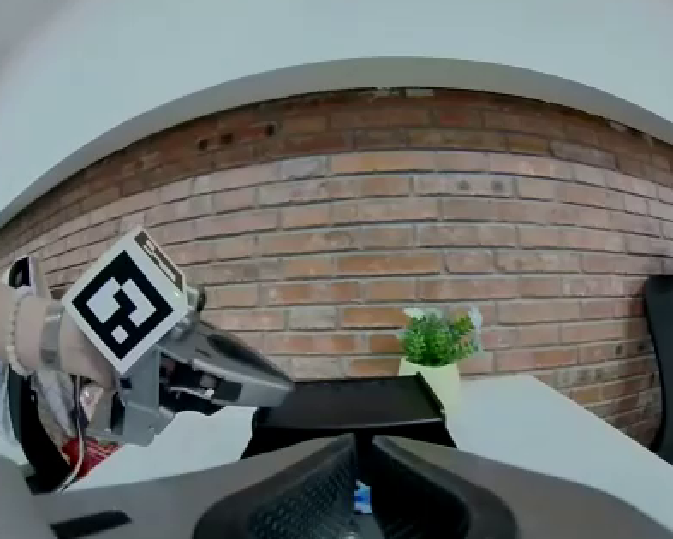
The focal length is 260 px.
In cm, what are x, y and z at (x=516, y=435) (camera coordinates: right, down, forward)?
(27.8, 25.2, 29.2)

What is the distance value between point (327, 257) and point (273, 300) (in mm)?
168

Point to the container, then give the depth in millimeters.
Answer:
[358,406], 326 millimeters

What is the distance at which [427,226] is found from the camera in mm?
563

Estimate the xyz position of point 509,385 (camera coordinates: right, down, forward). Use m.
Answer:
(0.385, 0.252, 0.462)

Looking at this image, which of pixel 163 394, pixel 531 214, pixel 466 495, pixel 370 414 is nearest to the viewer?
pixel 466 495

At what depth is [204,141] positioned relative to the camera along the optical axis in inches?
26.18

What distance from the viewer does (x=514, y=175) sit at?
534 millimetres

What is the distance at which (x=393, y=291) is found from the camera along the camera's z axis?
0.569 m

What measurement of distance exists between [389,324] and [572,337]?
49.0 cm

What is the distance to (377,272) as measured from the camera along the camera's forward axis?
576 mm

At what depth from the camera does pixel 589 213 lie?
19.47 inches

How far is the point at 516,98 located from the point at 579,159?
0.769ft

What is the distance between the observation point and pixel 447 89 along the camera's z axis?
1.852 ft

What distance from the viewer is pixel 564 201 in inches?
20.05

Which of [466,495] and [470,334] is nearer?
[466,495]

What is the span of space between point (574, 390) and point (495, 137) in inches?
27.59

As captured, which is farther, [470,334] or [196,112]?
[196,112]
